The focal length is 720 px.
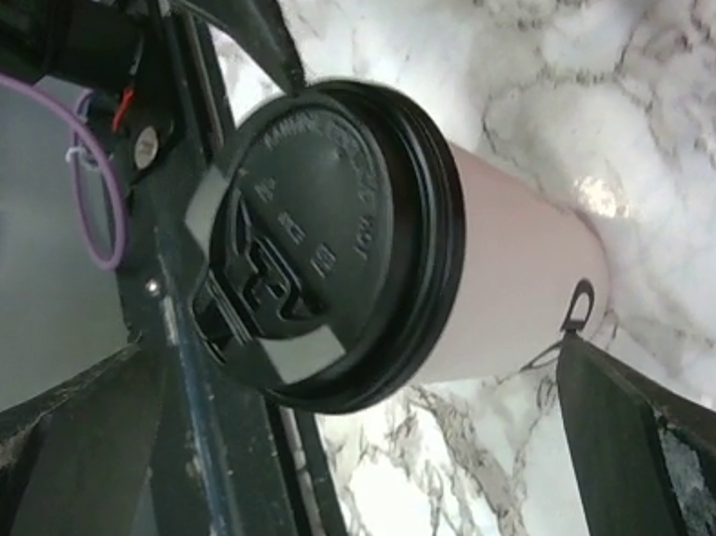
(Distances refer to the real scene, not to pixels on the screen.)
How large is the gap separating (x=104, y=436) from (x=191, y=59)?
41.2cm

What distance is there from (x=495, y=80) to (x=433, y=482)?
170 millimetres

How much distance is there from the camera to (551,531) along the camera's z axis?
0.831ft

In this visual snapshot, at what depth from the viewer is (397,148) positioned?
16.8 cm

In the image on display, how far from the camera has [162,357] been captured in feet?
1.517

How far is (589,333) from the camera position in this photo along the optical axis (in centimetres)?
24.8

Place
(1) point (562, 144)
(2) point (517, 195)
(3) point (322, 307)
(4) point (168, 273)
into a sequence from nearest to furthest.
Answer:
(3) point (322, 307), (2) point (517, 195), (1) point (562, 144), (4) point (168, 273)

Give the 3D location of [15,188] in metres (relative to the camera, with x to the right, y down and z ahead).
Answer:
(-0.342, -0.080, 0.724)

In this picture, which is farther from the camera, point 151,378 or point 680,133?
point 680,133

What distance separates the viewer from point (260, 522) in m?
0.376

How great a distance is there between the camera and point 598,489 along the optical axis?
0.122 metres

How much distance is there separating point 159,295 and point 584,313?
1.040ft

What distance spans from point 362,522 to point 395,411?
53mm

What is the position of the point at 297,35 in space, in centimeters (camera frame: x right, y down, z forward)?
(-3.4, -13.3, 40.8)

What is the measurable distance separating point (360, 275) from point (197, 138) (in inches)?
13.10

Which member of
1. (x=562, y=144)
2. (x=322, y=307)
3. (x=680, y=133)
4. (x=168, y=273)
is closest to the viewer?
(x=322, y=307)

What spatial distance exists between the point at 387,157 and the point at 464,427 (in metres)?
0.156

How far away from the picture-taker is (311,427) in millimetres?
362

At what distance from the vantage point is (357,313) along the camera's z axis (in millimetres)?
164

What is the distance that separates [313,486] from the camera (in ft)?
1.176

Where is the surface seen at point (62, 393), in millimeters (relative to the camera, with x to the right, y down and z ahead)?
(-48, 20, 117)

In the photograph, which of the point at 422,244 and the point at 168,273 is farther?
the point at 168,273

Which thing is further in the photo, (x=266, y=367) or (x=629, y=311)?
(x=629, y=311)
